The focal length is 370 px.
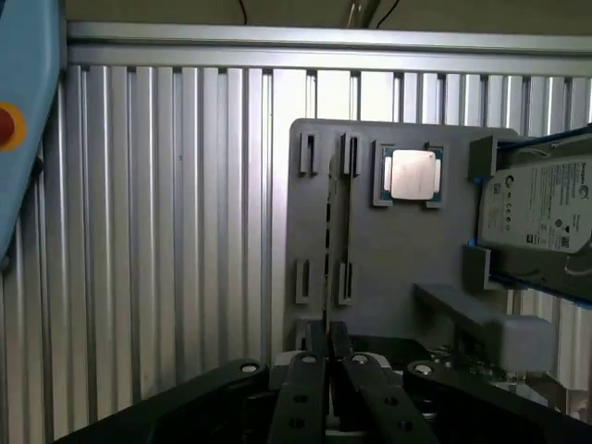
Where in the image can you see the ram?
(327, 237)

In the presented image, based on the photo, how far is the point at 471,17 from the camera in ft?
3.636

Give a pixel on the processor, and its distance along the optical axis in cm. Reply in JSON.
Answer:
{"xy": [409, 174], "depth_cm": 31.3}

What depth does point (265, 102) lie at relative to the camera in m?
0.329

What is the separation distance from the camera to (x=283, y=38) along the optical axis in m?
0.321

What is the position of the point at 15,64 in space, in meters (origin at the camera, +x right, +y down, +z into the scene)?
(-0.214, -0.124, 0.275)

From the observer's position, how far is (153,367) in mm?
332

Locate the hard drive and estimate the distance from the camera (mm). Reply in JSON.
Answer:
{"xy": [543, 217], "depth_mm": 247}

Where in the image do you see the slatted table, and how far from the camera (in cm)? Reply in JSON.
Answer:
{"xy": [166, 231], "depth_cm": 32.8}

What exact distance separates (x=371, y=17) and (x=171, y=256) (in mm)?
582

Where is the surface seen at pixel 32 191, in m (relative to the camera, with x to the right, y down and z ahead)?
(-0.235, -0.032, 0.322)

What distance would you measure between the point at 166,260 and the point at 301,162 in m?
0.150

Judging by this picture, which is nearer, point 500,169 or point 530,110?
point 500,169

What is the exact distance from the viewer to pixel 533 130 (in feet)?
1.107

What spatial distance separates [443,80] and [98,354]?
405 millimetres

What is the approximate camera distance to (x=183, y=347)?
33.2 cm

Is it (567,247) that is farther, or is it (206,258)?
(206,258)

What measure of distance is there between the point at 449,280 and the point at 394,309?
0.057 meters

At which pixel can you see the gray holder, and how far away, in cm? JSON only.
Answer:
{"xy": [407, 269], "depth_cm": 33.1}

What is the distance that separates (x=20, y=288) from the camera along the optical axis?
0.325 m

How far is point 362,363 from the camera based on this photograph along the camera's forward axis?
4.22 inches
